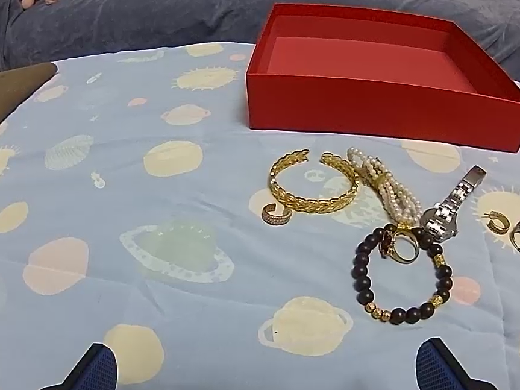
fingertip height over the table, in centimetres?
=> 4.1 cm
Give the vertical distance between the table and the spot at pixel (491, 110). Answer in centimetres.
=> 4.0 cm
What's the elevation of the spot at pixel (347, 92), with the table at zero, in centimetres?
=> 3.8 cm
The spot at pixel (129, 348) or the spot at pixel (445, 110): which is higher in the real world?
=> The spot at pixel (445, 110)
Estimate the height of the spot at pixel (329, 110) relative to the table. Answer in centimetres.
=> 2.0 cm
